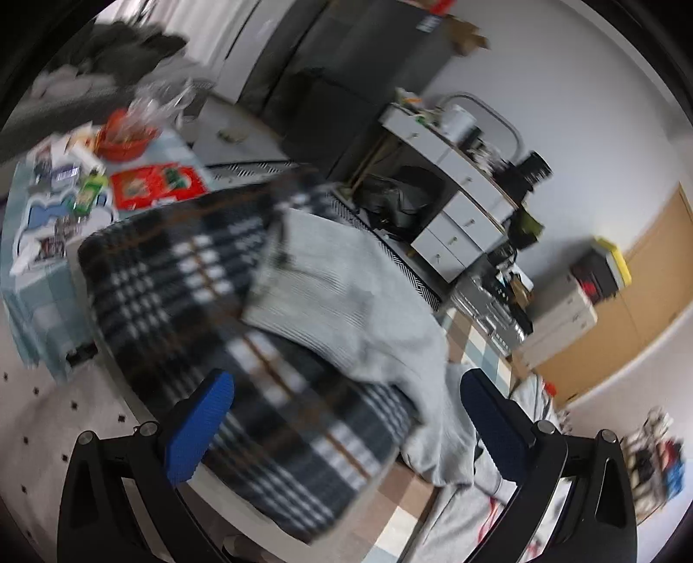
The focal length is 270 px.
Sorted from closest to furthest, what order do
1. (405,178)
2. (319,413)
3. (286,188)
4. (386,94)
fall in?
1. (319,413)
2. (286,188)
3. (386,94)
4. (405,178)

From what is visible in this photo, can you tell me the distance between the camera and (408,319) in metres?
0.210

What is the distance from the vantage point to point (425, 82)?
1.274m

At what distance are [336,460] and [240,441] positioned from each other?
0.201 feet

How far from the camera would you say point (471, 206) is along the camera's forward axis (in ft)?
4.068

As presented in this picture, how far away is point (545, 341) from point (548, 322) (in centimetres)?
11.8

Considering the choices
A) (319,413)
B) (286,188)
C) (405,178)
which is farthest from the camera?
(405,178)

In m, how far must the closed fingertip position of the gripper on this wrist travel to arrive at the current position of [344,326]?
0.054

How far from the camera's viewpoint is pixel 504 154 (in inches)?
51.79

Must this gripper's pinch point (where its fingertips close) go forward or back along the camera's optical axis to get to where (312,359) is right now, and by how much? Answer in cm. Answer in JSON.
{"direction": "forward", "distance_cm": 4.0}

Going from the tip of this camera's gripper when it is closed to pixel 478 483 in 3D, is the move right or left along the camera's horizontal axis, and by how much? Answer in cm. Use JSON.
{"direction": "right", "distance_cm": 20.6}

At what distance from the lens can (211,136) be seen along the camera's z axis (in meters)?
1.458

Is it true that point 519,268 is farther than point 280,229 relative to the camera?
Yes

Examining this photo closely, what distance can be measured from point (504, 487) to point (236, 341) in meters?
0.493

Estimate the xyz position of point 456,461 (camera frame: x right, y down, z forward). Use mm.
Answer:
(158, 237, 307)

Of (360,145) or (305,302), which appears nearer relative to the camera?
(305,302)

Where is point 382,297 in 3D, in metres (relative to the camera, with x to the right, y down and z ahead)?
(0.028, 0.001, 0.206)

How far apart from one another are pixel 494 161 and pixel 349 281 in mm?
1501

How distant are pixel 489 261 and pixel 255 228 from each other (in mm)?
1525

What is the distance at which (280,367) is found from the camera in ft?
0.516

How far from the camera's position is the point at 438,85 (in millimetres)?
1356

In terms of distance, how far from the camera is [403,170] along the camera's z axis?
168.7 cm

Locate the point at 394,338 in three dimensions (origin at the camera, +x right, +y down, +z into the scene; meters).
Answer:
(0.036, 0.031, 0.196)

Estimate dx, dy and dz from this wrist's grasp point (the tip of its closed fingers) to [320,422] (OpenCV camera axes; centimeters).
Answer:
(-1.6, 4.3, 2.1)

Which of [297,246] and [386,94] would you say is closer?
[297,246]

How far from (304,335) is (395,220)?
4.843ft

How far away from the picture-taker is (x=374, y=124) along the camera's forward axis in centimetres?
130.1
